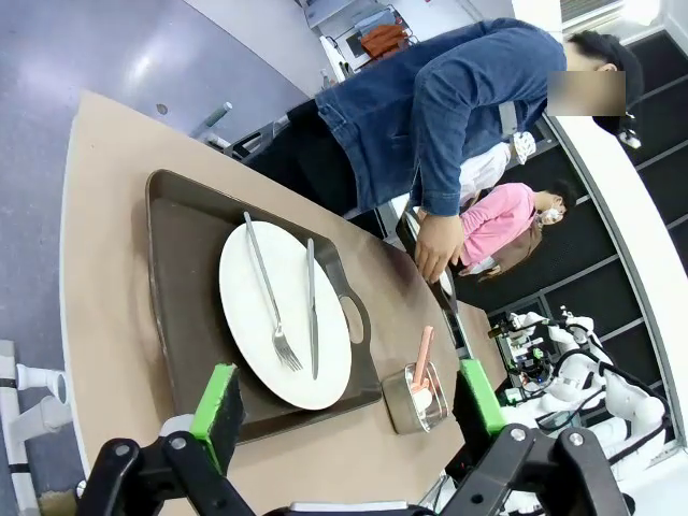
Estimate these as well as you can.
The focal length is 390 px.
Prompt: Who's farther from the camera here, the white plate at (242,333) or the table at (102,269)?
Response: The white plate

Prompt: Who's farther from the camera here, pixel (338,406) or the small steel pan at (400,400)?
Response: The small steel pan at (400,400)

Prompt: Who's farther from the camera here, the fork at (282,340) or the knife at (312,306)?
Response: The knife

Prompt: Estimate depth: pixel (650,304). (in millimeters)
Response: Roughly 3118 mm

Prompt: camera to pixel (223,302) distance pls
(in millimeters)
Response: Roughly 385 mm

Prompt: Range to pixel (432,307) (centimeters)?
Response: Roughly 119.1 cm

